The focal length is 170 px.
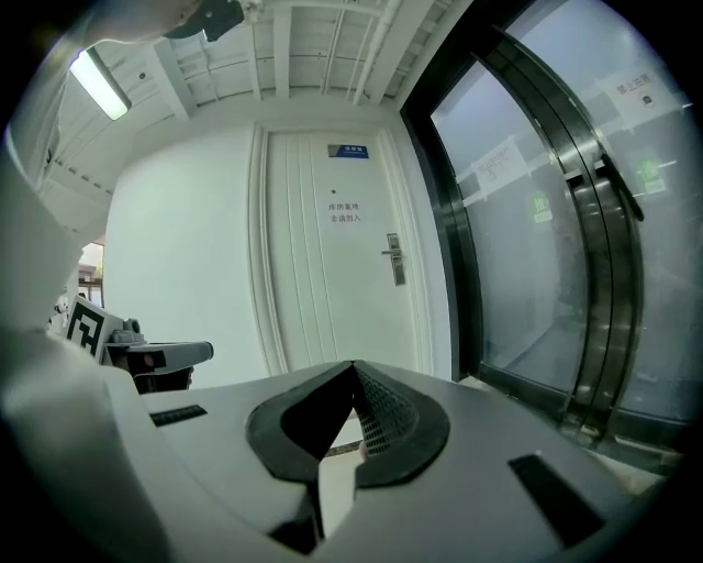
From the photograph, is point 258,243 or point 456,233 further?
point 456,233

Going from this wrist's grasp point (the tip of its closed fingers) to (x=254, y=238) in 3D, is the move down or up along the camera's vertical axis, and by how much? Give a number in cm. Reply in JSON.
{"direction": "up", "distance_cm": 27.7}

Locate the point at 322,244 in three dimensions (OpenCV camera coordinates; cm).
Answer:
(-17.6, -20.2, 93.8)

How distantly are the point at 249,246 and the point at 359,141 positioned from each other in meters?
1.066

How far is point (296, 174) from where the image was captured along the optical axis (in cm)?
91.2

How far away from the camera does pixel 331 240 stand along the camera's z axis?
95.1 cm

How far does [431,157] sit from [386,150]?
0.356 metres

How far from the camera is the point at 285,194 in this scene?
2.936 feet

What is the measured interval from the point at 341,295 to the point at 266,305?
16.33 inches

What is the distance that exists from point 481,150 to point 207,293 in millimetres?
1769

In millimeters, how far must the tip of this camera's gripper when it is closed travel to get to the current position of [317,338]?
872

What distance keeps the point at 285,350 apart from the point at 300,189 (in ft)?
3.126

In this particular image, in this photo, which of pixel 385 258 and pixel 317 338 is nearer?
pixel 317 338

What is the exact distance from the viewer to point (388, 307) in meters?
1.015

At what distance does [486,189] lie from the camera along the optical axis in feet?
2.489

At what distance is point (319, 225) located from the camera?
3.076ft

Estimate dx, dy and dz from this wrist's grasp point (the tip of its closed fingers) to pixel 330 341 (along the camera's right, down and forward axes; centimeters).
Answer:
(-12.5, 30.5, 81.7)

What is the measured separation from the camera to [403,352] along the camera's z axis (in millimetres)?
1028

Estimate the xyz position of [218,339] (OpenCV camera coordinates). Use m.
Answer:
(-0.730, 0.322, 0.725)

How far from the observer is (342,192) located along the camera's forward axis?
0.977 m

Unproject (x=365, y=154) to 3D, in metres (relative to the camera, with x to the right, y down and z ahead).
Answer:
(0.088, -0.899, 1.026)

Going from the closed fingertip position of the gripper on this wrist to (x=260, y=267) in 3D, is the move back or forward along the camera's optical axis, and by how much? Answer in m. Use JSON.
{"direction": "forward", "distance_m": 0.709}

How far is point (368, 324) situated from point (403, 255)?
19.40 inches

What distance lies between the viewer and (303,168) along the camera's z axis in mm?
925

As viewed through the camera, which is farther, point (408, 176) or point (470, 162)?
point (408, 176)
